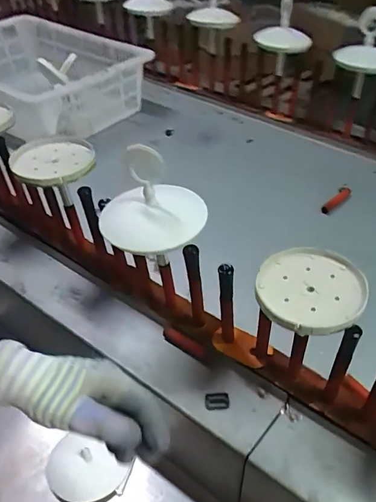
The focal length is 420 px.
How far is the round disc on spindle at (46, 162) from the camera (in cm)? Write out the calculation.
Edge pixels: (9, 167), (95, 155)
Physical size: about 12.1 cm
Size in the image = sqrt((95 - 9)^2 + (167 - 155)^2) = 87 px
Distance from the camera = focal length * physical size / size in the image = 420 * 12.1 / 87 = 58.4 cm
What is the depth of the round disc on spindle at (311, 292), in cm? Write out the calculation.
Edge pixels: (254, 291), (368, 291)
Physical size: about 11.6 cm
Size in the image = 368 - 254 = 114 px
Distance from the camera = focal length * physical size / size in the image = 420 * 11.6 / 114 = 42.7 cm
